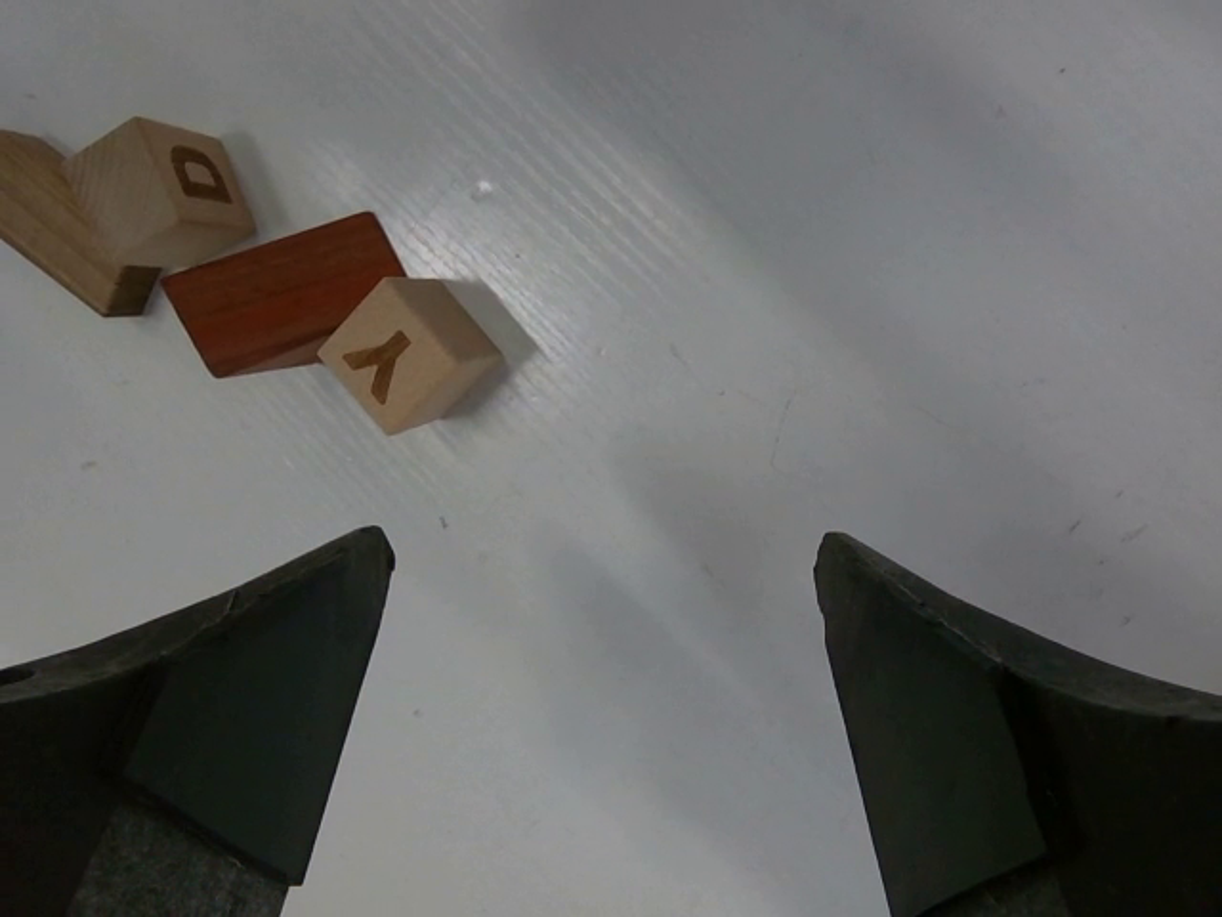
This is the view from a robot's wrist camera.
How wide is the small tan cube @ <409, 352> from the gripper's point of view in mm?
39 millimeters
